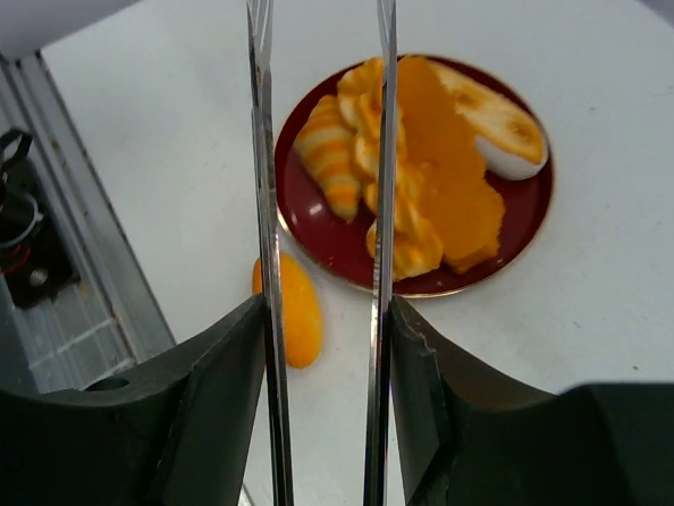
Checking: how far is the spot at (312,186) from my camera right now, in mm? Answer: Roughly 495 mm.
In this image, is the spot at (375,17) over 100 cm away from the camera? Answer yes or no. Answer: no
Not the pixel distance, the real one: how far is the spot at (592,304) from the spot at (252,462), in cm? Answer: About 35.7 cm, straight-line.
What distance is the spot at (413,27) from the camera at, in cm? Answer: I'd say 58.0 cm.
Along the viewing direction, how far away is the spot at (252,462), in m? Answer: The camera is 0.405 m from the spot at (252,462).
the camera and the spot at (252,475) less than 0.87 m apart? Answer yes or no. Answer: yes
